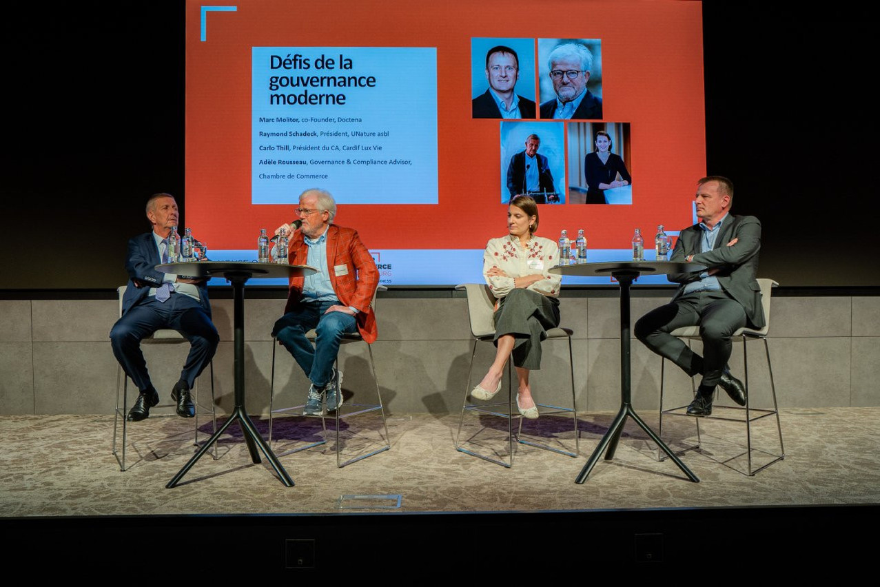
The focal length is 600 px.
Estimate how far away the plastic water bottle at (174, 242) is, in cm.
283.0
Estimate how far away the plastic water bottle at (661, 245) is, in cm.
290.2
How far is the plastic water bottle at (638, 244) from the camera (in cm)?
296.5
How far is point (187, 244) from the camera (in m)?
2.801
